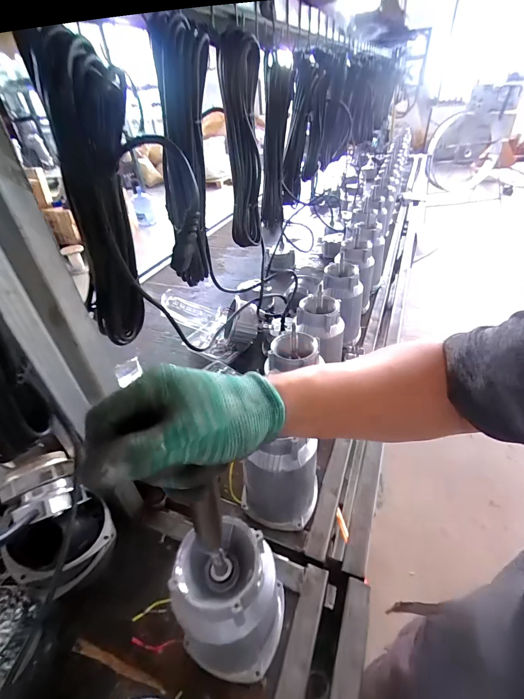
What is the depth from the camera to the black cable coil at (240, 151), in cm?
65.1
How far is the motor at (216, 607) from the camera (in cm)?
41.6
